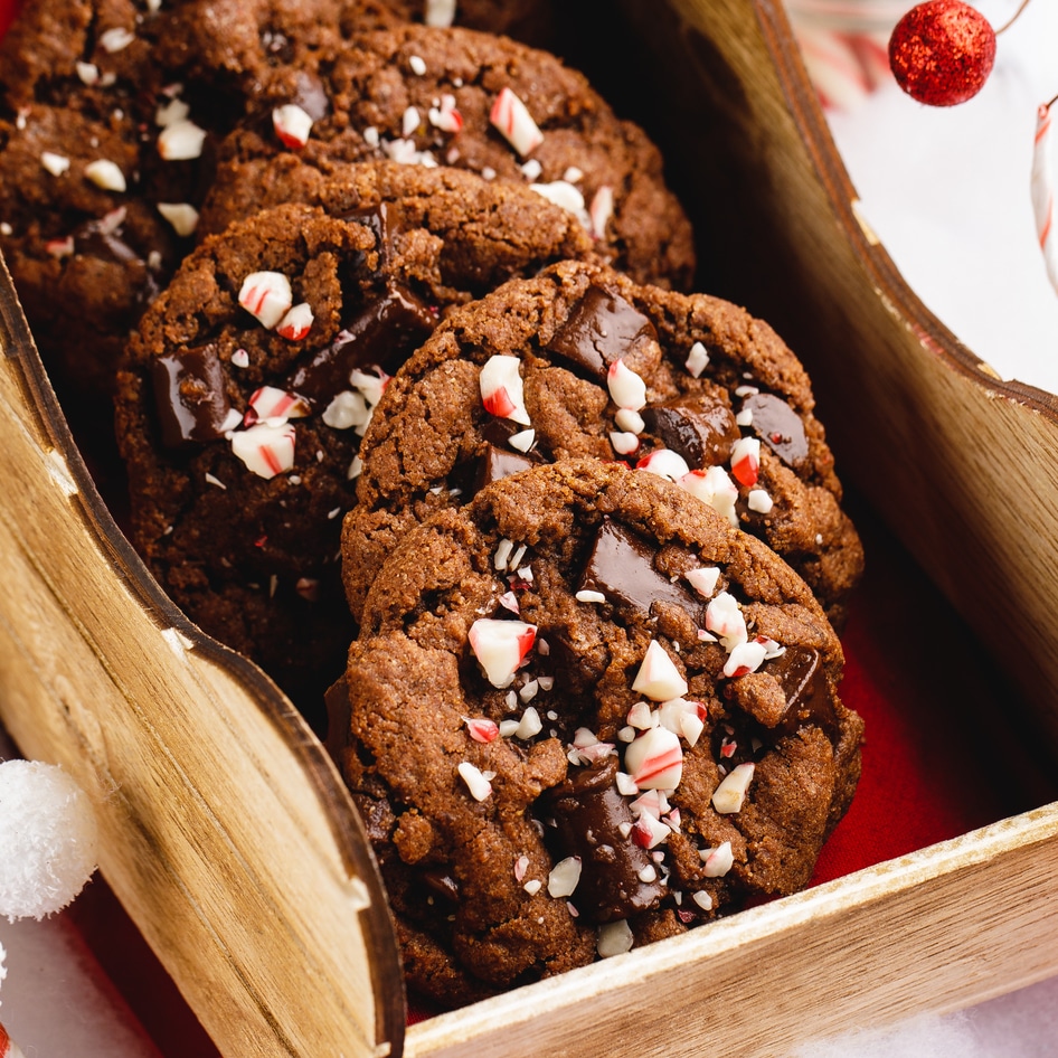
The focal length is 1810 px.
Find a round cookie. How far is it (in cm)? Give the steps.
Location: (294, 393)
Edge pixels: (187, 612), (419, 169)
Size in pixels = √((419 - 187)² + (612 - 169)²) = 500 px
Actual size ≈ 8.4 cm
Depth = focal length × actual size / size in pixels = 1810 × 8.4 / 500 = 30.4 cm
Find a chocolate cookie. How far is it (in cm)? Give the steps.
Location: (587, 724)
Edge pixels: (399, 929), (762, 545)
Size in pixels = √((762 - 399)² + (929 - 545)²) = 528 px
Actual size ≈ 8.0 cm
Depth = focal length × actual size / size in pixels = 1810 × 8.0 / 528 = 27.4 cm
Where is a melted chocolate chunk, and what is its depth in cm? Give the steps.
Location: (602, 844)
Edge pixels: (576, 767), (625, 917)
Size in pixels = √((625 - 576)² + (917 - 767)²) = 158 px
Actual size ≈ 2.4 cm
Depth = focal length × actual size / size in pixels = 1810 × 2.4 / 158 = 27.5 cm
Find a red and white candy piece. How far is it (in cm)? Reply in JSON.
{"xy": [501, 648], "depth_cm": 26.7}
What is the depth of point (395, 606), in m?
0.270
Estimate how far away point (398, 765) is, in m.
0.264
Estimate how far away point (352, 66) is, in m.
0.330
